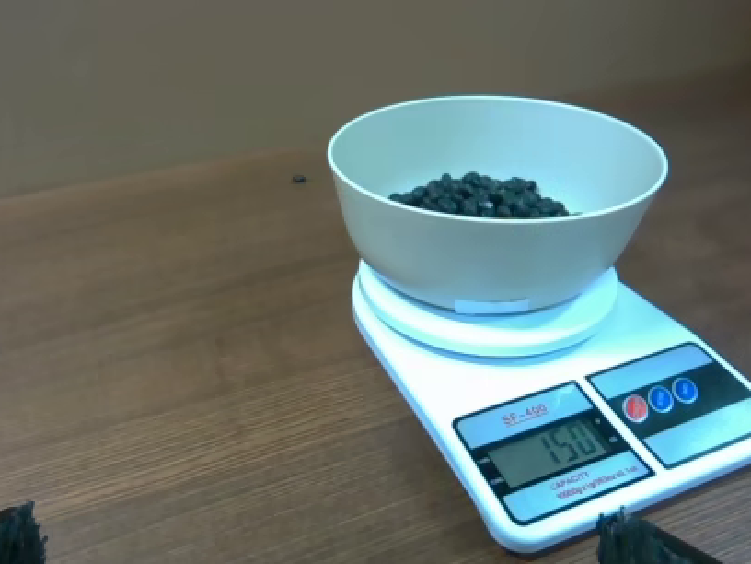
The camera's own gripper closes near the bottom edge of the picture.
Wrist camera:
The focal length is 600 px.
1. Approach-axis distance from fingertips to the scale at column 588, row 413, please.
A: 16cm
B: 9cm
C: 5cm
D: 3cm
A: 16cm
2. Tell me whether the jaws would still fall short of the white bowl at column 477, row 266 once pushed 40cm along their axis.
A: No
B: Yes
A: No
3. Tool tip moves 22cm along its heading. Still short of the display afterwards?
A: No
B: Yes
A: No
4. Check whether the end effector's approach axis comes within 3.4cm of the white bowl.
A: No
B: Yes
A: No
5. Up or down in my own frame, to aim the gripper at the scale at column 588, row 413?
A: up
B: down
B: down
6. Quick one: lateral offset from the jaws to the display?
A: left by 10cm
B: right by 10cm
B: right by 10cm
